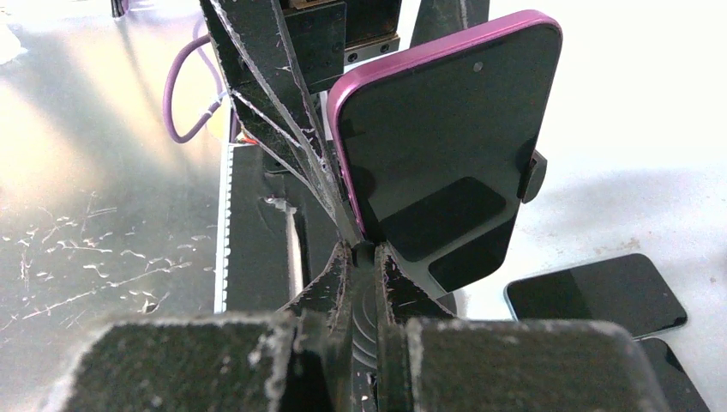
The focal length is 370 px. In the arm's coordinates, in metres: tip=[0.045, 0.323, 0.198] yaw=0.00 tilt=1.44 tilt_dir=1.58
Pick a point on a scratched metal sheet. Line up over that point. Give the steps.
Scratched metal sheet: at (110, 192)
Where the gripper would land: (364, 250)
Gap right in the picture ≈ -0.281 m
Gap up in the picture ≈ 0.157 m
Picture right, in the arm's axes = (cos(yaw), sin(yaw)) = (cos(0.00), sin(0.00)) = (1.000, 0.000)
Picture up, in the arm's axes = (-sin(yaw), cos(yaw)) = (0.000, 1.000)
Move = gap right × picture right + gap up × picture up = -0.281 × (1.000, 0.000) + 0.157 × (0.000, 1.000) = (-0.281, 0.157) m
New position = tip + move = (0.045, 0.323) + (-0.281, 0.157) = (-0.236, 0.480) m
Length of the move = √((-0.281)² + 0.157²) = 0.322 m
Lined up before the move (within 0.02 m)? 0.322 ≥ 0.02, so no
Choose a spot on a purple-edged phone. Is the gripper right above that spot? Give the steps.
Purple-edged phone: at (435, 109)
Where the gripper would land: (364, 250)
Gap right in the picture ≈ 0.021 m
Gap up in the picture ≈ 0.014 m
Picture right, in the arm's axes = (cos(yaw), sin(yaw)) = (cos(0.00), sin(0.00)) = (1.000, 0.000)
Picture up, in the arm's axes = (-sin(yaw), cos(yaw)) = (0.000, 1.000)
Move = gap right × picture right + gap up × picture up = 0.021 × (1.000, 0.000) + 0.014 × (0.000, 1.000) = (0.021, 0.014) m
New position = tip + move = (0.045, 0.323) + (0.021, 0.014) = (0.066, 0.337) m
Length of the move = √(0.021² + 0.014²) = 0.025 m
Lined up (within 0.02 m)? 0.025 ≥ 0.02, so no
